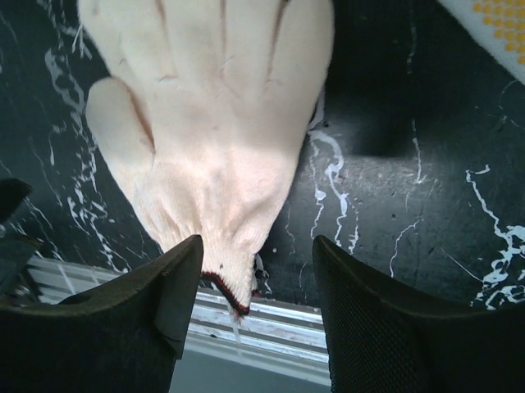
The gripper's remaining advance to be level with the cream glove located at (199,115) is 7 cm.
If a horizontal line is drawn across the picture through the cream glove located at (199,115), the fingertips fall below it.
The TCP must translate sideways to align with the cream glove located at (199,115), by 3 cm to the left.
